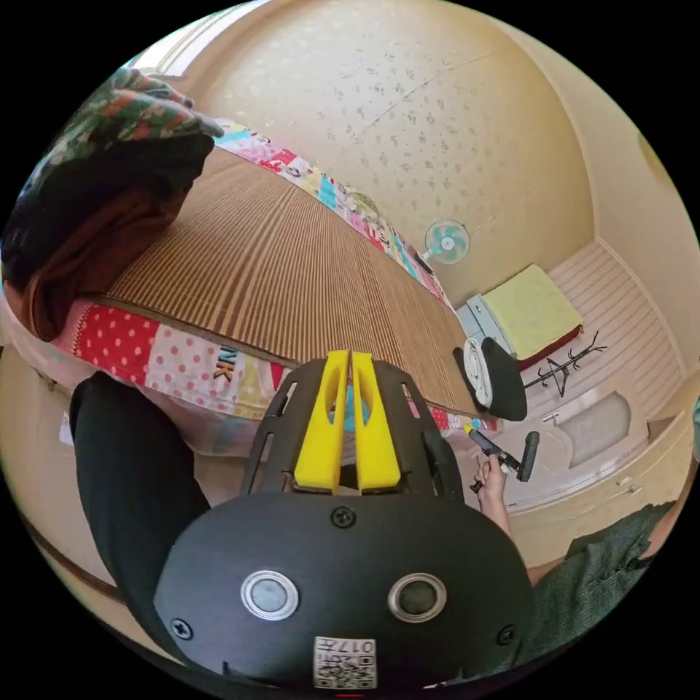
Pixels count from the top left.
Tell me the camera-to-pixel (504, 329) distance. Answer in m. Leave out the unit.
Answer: 2.23
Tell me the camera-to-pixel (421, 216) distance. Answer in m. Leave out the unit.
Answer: 1.75
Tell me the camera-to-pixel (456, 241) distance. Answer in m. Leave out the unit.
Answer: 1.60
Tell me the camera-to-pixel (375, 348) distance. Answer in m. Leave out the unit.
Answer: 0.51
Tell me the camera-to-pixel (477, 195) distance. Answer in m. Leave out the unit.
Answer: 1.47
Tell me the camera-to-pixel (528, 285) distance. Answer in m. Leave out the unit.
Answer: 2.08
